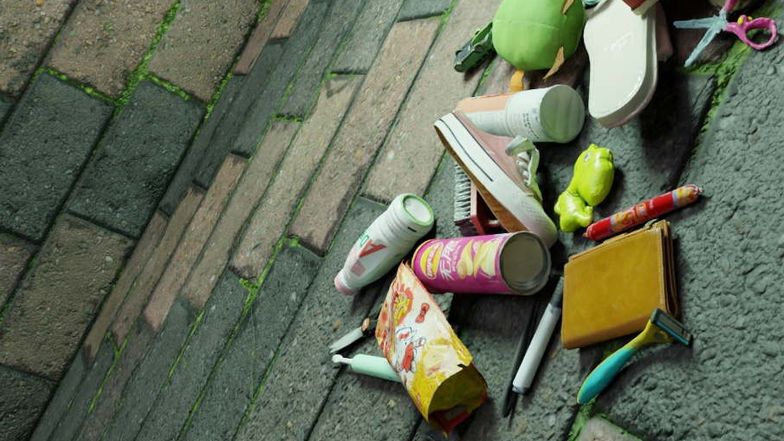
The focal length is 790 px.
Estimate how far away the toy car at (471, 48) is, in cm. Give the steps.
Edge pixels: (454, 69), (492, 34)
Actual size parallel to the image plane ≈ 8.3 cm
Apparent size = √((492 − 454)² + (69 − 34)²) = 52 px
Depth = focal length × actual size ÷ apparent size = 790 × 8.3 ÷ 52 = 126.1 cm
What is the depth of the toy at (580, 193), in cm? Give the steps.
Edge pixels: (606, 148), (565, 232)
Actual size parallel to the image plane ≈ 10.6 cm
Apparent size = √((606 − 565)² + (232 − 148)²) = 93 px
Depth = focal length × actual size ÷ apparent size = 790 × 10.6 ÷ 93 = 90.0 cm
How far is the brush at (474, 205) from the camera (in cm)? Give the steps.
Edge pixels: (453, 163), (500, 233)
Actual size parallel to the image plane ≈ 10.9 cm
Apparent size = √((500 − 453)² + (233 − 163)²) = 84 px
Depth = focal length × actual size ÷ apparent size = 790 × 10.9 ÷ 84 = 102.5 cm
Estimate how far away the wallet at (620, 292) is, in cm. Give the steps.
Edge pixels: (562, 299), (675, 269)
Actual size parallel to the image plane ≈ 11.5 cm
Apparent size = √((675 − 562)² + (299 − 269)²) = 117 px
Depth = focal length × actual size ÷ apparent size = 790 × 11.5 ÷ 117 = 77.6 cm
